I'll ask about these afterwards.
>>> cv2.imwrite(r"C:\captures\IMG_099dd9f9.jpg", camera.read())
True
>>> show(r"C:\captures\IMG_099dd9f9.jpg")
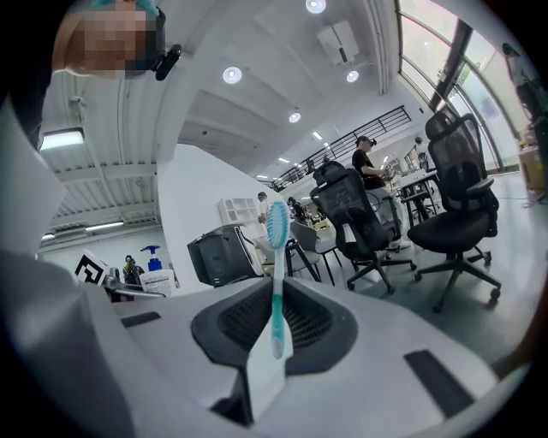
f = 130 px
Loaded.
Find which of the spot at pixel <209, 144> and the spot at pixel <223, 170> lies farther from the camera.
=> spot at pixel <209, 144>
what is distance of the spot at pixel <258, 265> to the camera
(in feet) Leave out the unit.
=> 5.7
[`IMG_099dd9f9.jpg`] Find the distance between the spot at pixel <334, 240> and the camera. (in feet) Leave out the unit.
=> 4.8
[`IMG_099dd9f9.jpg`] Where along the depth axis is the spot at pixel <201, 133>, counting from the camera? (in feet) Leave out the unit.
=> 15.4
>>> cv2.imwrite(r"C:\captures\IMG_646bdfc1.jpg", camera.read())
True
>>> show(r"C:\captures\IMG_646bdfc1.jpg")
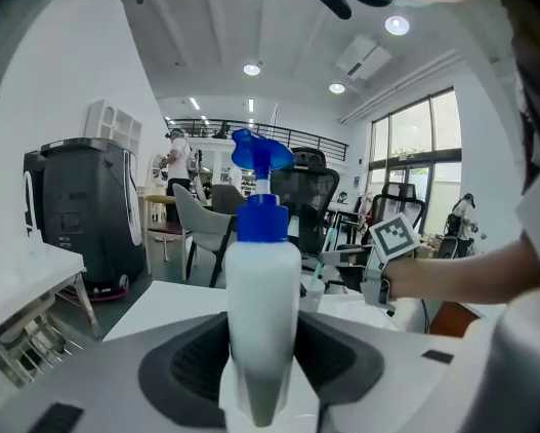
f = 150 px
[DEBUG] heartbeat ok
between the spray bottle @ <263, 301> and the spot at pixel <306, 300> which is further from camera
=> spot at pixel <306, 300>
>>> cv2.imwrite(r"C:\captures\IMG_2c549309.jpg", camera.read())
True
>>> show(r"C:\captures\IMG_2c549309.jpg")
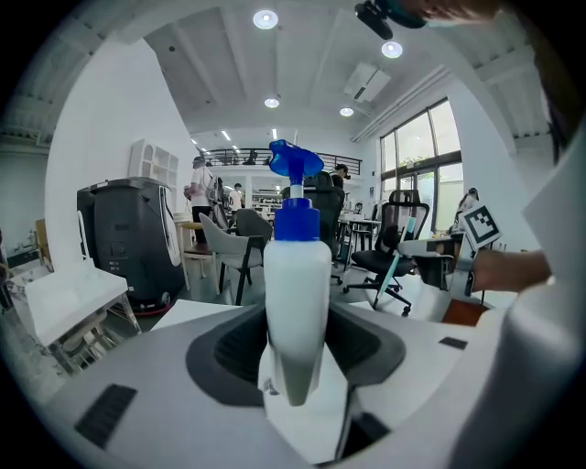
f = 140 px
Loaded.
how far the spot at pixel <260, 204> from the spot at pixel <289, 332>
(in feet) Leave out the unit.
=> 19.7
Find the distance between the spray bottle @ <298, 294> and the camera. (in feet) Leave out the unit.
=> 0.3
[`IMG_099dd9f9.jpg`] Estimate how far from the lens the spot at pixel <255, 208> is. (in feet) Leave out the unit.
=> 11.8
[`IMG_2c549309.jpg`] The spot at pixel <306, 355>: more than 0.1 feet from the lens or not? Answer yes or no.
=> yes
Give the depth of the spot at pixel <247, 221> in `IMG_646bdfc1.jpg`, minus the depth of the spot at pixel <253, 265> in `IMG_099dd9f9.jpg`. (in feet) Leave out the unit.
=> -5.2
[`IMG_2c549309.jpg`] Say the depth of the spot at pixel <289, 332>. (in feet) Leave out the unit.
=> 0.3
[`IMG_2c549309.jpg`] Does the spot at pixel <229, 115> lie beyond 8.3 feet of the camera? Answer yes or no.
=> yes
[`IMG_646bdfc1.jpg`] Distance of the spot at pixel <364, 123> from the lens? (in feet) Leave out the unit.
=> 16.3
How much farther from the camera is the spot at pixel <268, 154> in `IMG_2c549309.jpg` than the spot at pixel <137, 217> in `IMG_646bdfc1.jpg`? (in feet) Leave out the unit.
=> 15.1
